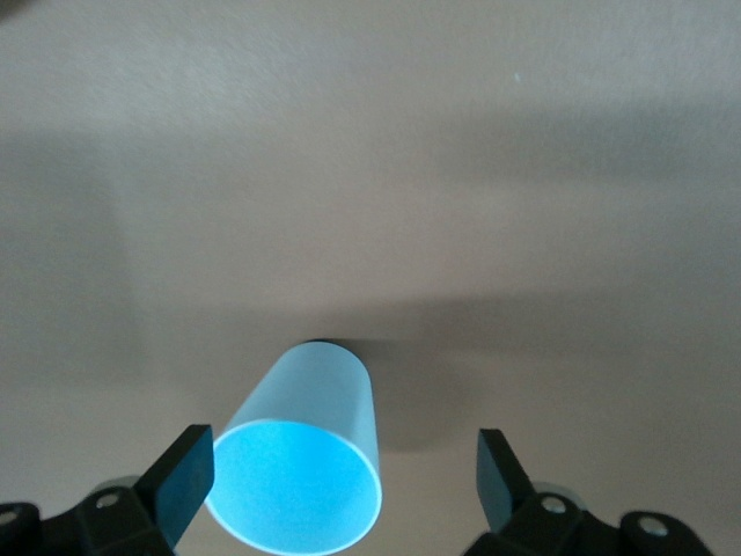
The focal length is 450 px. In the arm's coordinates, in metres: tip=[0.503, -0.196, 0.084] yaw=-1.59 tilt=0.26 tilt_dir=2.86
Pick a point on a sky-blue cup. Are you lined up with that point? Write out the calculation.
Sky-blue cup: at (296, 485)
Where the gripper would land: (351, 424)
Gap right in the image: about -0.033 m
Gap up in the image: about -0.059 m
Image right, in the arm's axes = (cos(yaw), sin(yaw)) = (cos(-1.59), sin(-1.59)) = (-0.019, -1.000)
Image up, in the arm's axes = (-sin(yaw), cos(yaw)) = (1.000, -0.019)
Move = gap right * image right + gap up * image up = -0.033 * (-0.019, -1.000) + (-0.059) * (1.000, -0.019) = (-0.058, 0.034) m
Goal = tip + move = (0.503, -0.196) + (-0.058, 0.034) = (0.445, -0.162) m
Distance to move = sqrt((-0.058)^2 + 0.034^2) = 0.067 m
Lined up (within 0.02 m)? 0.067 >= 0.02, so no
